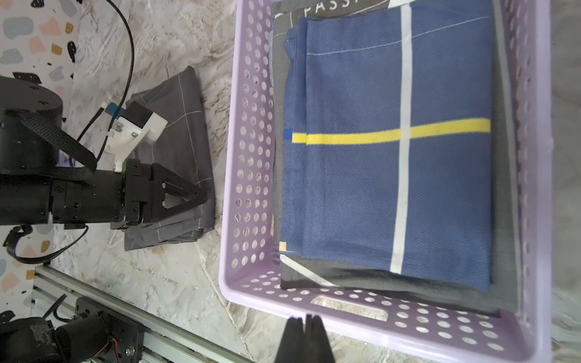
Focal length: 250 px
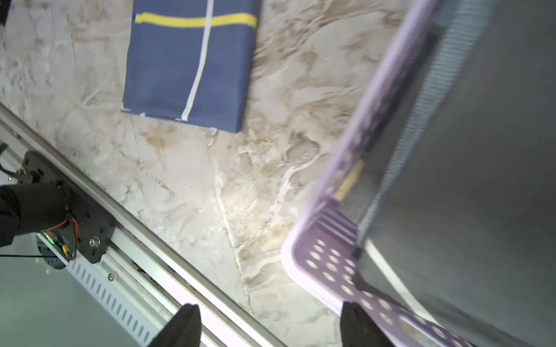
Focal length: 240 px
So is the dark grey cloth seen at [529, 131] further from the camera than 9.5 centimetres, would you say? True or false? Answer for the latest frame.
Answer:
true
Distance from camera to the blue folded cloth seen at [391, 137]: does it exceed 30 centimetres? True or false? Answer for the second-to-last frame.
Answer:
false
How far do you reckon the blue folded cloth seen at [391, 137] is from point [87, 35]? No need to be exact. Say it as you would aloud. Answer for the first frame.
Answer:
seventy-two centimetres
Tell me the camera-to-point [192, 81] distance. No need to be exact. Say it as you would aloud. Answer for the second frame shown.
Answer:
twenty-seven centimetres
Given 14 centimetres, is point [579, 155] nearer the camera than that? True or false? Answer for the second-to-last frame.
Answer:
false
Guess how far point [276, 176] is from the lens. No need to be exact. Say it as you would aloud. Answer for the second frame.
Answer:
twenty-six centimetres
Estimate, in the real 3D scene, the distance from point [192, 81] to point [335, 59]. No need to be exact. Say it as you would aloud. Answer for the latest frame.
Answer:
sixteen centimetres
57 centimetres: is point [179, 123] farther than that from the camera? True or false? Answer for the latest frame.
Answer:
false
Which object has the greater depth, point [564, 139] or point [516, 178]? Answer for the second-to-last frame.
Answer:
point [564, 139]
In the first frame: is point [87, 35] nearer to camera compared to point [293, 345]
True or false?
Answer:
false
